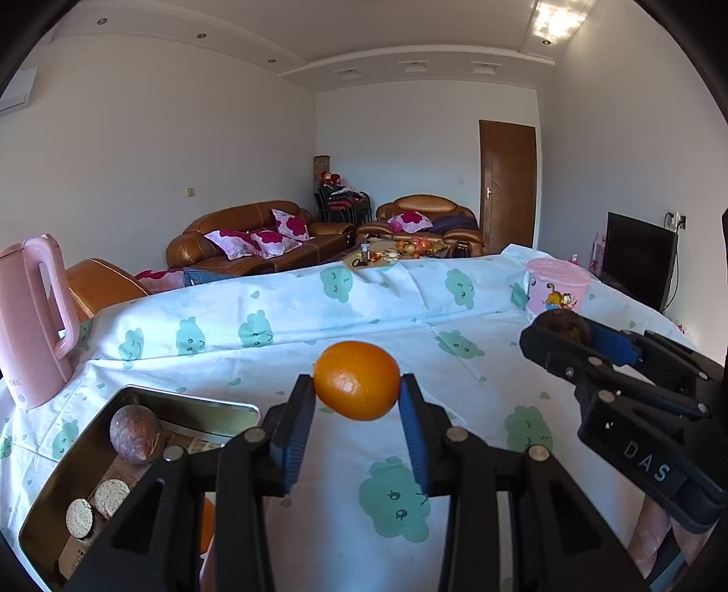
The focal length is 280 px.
A grasp on the orange @ x=355, y=375 requires a jaw opening of about 3.6 cm.
The 3D distance between the orange @ x=355, y=375 and the purple fruit @ x=135, y=430 comes to 17.7 cm.
From the lens, the orange @ x=355, y=375 is about 11.0 cm away.
In this image, the depth of the pink tin box is roughly 29.1 cm.
